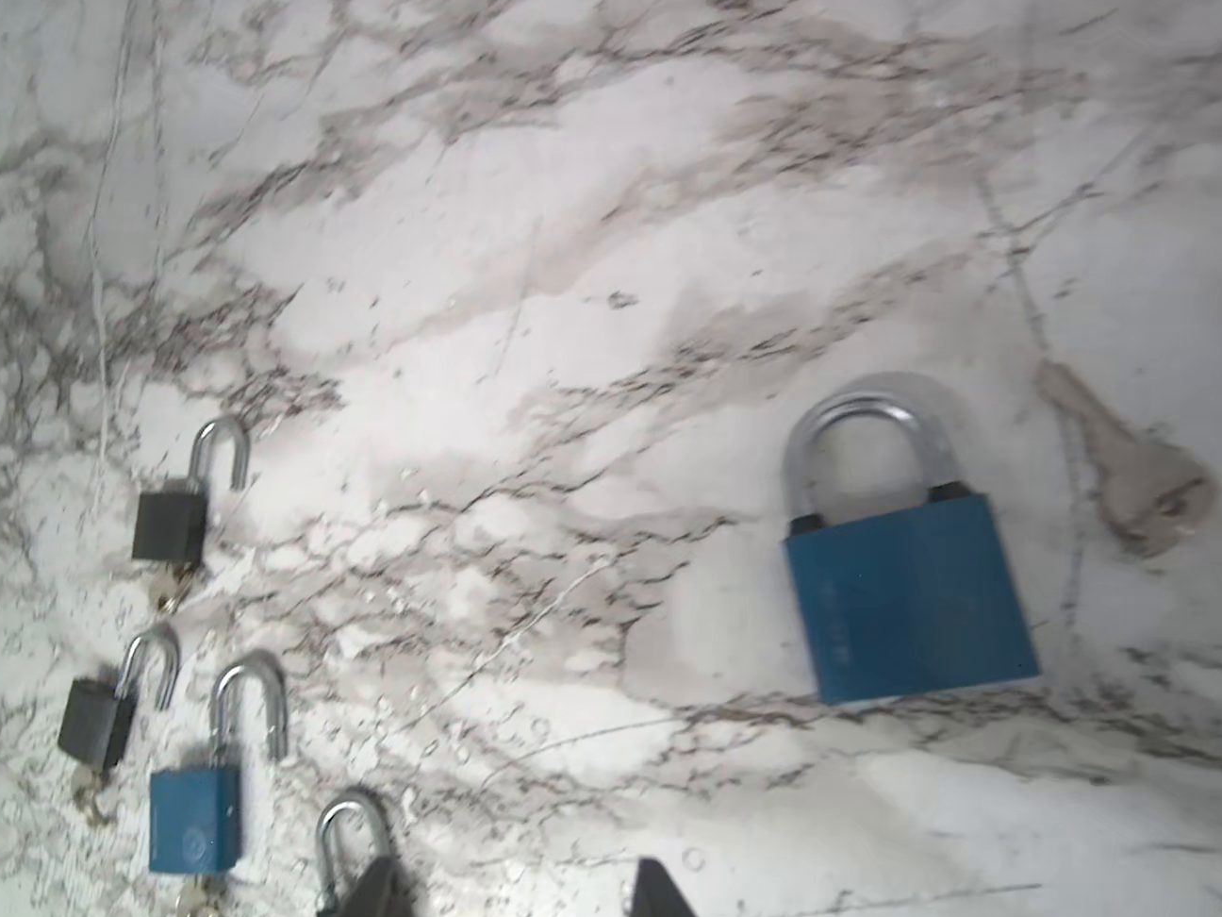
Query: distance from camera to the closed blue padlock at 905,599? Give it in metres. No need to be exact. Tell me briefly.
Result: That's 0.14 m.
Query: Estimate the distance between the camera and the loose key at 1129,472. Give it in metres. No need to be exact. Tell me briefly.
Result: It's about 0.14 m away.
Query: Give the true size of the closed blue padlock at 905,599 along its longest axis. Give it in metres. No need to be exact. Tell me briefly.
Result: Roughly 0.07 m.
